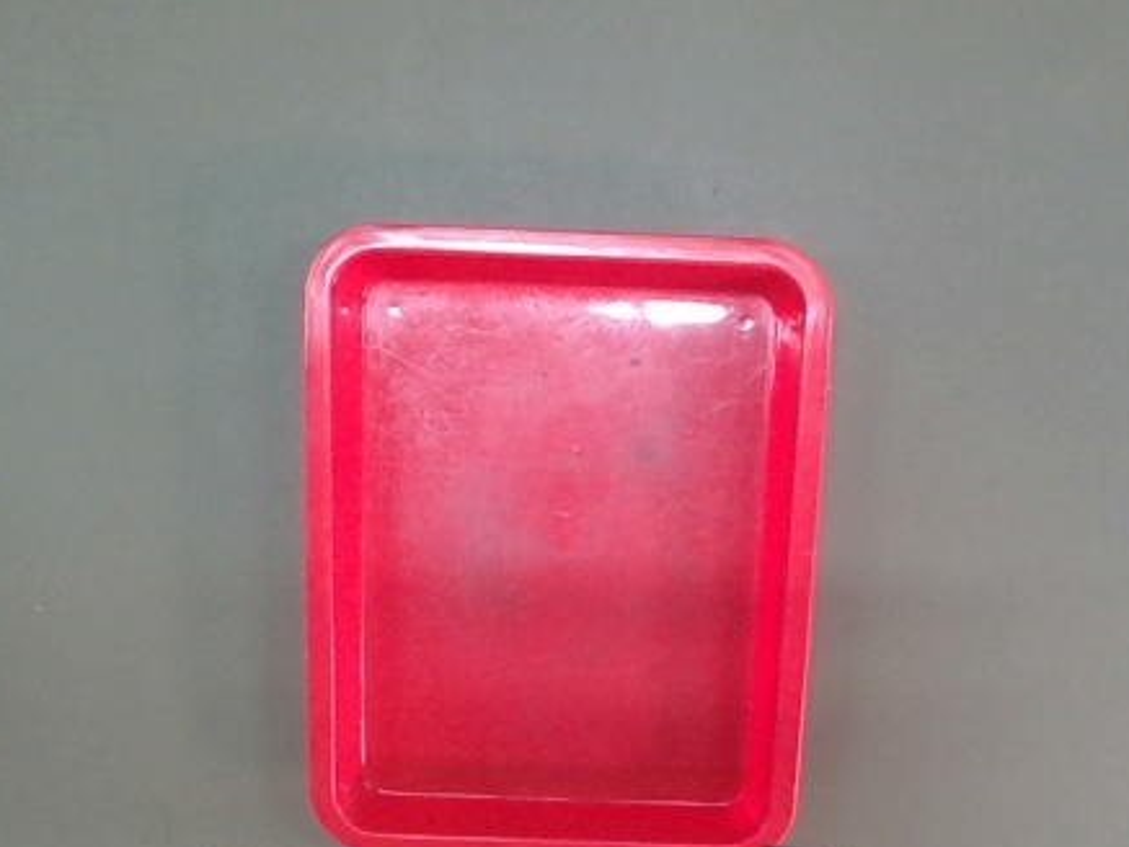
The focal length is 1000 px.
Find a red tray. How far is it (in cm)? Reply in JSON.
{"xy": [569, 424], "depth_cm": 53.6}
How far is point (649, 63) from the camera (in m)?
0.507
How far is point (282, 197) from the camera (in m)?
0.518
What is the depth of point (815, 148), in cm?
51.4
